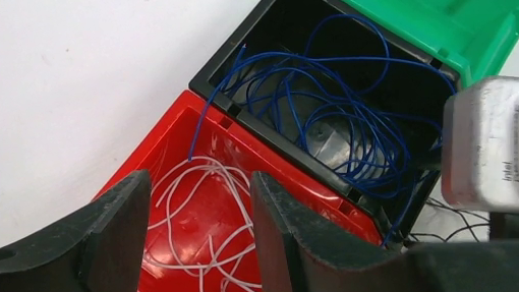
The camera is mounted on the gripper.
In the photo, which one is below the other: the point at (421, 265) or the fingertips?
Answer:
The point at (421, 265) appears below the fingertips in the photo.
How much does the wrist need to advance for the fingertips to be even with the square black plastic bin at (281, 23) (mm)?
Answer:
Looks like 189 mm.
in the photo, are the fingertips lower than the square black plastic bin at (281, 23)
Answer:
Yes.
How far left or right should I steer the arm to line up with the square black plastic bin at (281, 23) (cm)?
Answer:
Something like 5.9 cm right.
